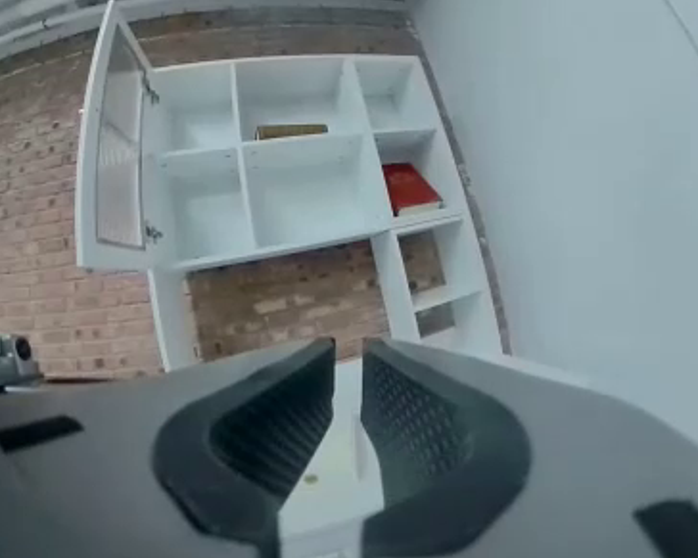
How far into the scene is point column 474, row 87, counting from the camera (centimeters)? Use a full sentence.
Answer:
Looking through the camera, point column 474, row 87 is about 101.7 centimeters away.
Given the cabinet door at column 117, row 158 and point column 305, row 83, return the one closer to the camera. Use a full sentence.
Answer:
Weighing the cabinet door at column 117, row 158 against point column 305, row 83 for camera distance, the nearer is the cabinet door at column 117, row 158.
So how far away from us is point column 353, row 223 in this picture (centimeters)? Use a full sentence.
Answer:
The depth of point column 353, row 223 is 107.7 centimeters.
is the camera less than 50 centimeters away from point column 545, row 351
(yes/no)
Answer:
no
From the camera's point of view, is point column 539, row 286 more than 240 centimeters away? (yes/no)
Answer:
no
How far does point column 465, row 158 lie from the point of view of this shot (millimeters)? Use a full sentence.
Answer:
The camera is separated from point column 465, row 158 by 1244 millimeters.
